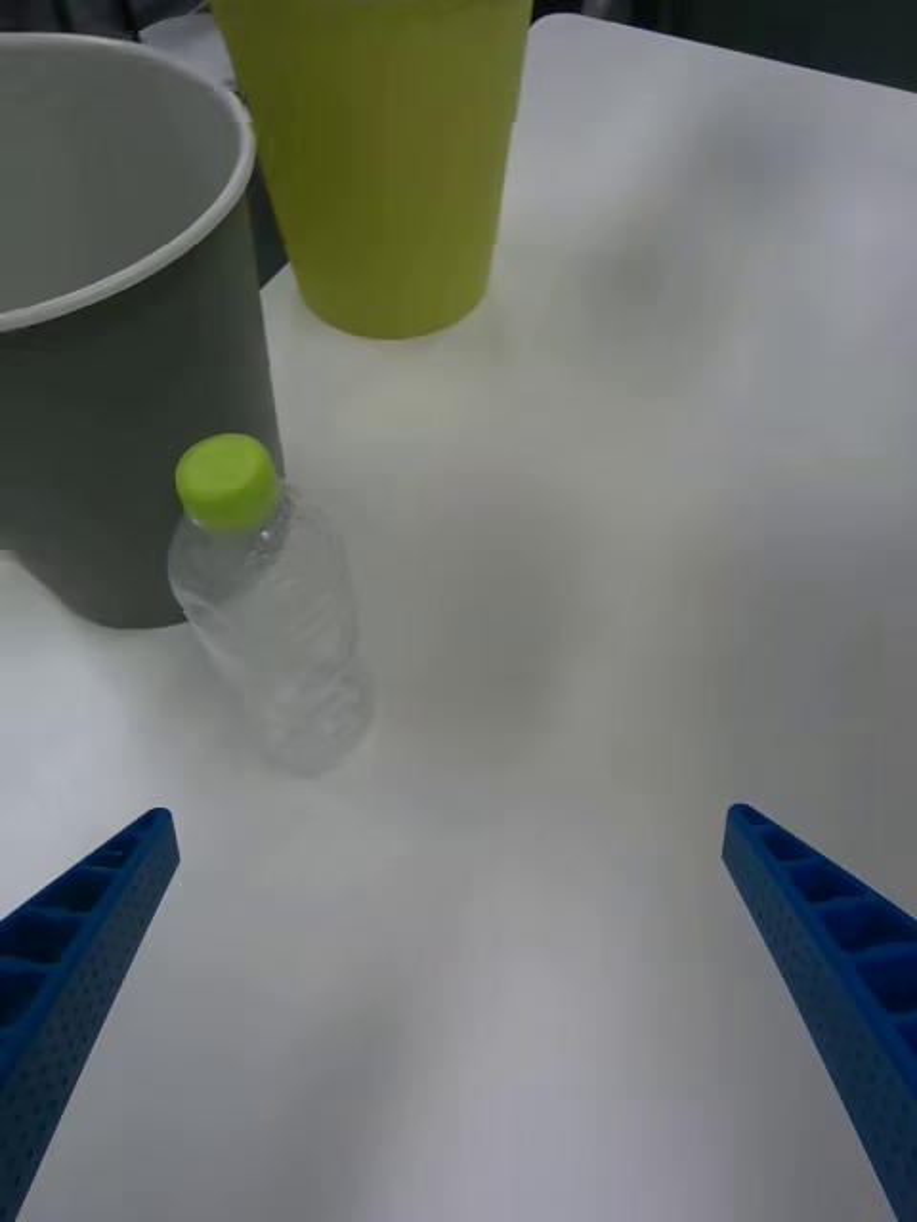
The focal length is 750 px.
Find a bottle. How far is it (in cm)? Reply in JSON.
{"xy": [277, 621], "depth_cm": 27.4}
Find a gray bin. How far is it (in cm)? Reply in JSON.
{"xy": [115, 384], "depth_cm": 28.3}
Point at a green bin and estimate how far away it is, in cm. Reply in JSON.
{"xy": [383, 174], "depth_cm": 46.2}
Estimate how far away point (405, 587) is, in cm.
46.1
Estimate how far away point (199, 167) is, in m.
0.35
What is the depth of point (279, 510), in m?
0.26
